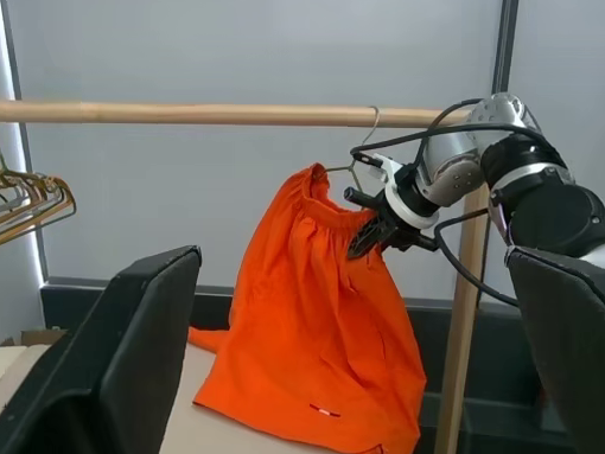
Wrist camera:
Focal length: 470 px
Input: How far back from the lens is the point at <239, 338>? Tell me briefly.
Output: Its depth is about 62.3 cm.
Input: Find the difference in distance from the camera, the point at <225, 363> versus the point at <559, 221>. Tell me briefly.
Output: Close to 24.7 cm.
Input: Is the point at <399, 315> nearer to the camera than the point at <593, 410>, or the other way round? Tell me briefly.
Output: That would be the point at <593, 410>.
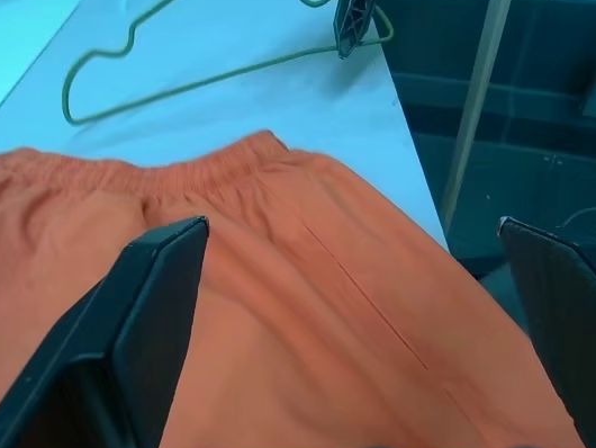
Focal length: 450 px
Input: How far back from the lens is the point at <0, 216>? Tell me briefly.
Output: Its depth is about 30.6 cm.
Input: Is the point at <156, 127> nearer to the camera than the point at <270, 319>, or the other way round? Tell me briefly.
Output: That would be the point at <270, 319>.
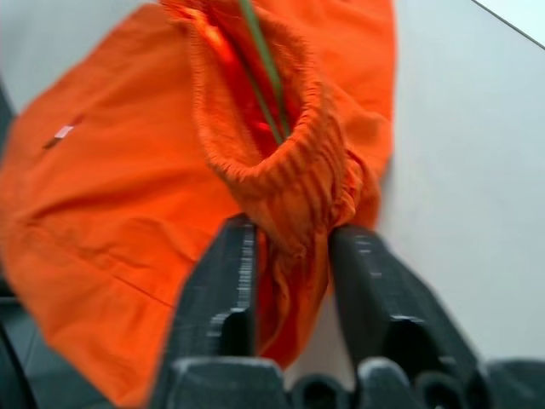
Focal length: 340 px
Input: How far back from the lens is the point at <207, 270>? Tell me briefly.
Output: Its depth is about 6.6 cm.
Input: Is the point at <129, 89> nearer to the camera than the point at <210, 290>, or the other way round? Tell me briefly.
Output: That would be the point at <210, 290>.
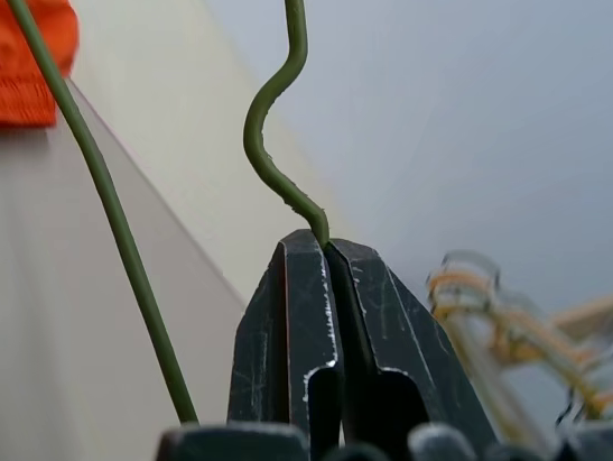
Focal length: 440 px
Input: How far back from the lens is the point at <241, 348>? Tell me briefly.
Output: Its depth is about 6.5 cm.
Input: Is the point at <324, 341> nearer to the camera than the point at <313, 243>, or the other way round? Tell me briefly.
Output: That would be the point at <324, 341>.
